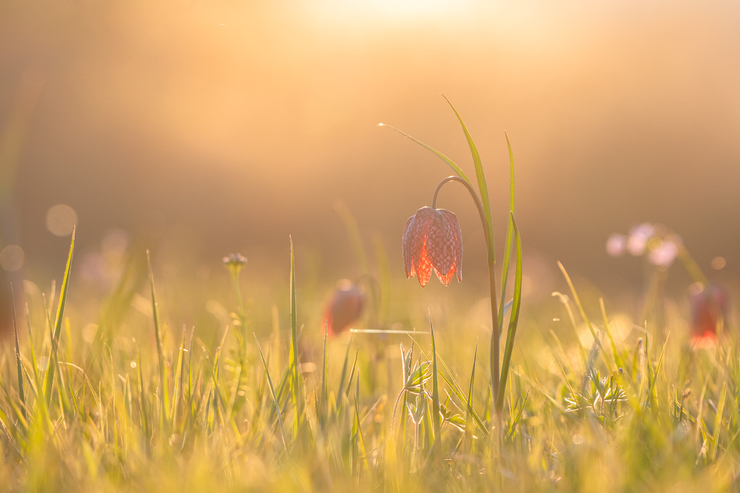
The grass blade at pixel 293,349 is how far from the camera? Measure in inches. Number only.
15.7
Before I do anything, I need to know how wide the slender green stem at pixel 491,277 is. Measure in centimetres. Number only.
0.3
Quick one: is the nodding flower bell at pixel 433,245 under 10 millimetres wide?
Nope.
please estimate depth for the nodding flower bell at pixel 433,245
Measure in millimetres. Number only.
426
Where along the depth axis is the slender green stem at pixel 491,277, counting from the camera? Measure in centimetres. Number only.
41.4
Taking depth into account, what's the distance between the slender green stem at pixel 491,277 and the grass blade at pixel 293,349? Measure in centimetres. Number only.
10.3
